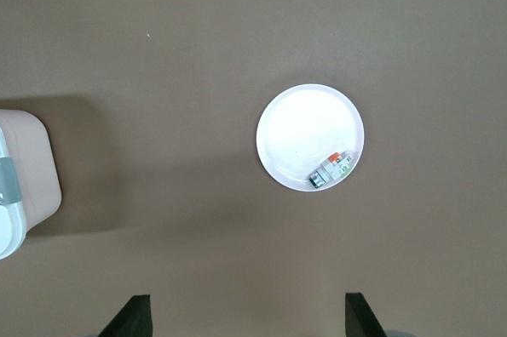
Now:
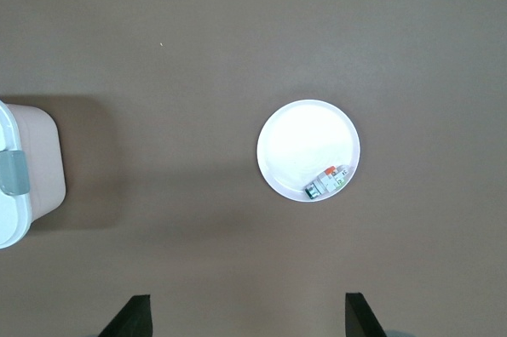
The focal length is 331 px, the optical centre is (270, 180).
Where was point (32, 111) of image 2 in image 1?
[19, 114]
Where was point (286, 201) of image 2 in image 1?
[290, 191]
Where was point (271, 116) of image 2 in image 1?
[269, 103]
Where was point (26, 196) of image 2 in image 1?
[19, 204]
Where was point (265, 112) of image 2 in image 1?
[262, 100]
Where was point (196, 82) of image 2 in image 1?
[188, 73]
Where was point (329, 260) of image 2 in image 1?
[338, 250]
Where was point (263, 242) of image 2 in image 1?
[269, 235]
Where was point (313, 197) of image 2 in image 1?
[318, 185]
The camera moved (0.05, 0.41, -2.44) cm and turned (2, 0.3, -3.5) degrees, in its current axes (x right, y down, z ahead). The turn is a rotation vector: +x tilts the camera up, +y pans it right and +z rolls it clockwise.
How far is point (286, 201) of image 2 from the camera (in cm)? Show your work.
Match in image 1: (290, 191)
Lens distortion: small
Corrected for the turn = (290, 191) rotated by (-2, -0.3, 3.5) degrees = (287, 204)
Parallax in y = 204 - 201 = 3 px, too small to triangulate
Depth by eye ≈ 62.8 cm
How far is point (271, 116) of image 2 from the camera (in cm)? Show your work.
Match in image 1: (269, 103)
Lens distortion: small
Corrected for the turn = (269, 103) rotated by (-2, -0.3, 3.5) degrees = (272, 115)
Parallax in x = 272 - 271 = 1 px, too small to triangulate
Depth by eye ≈ 58.3 cm
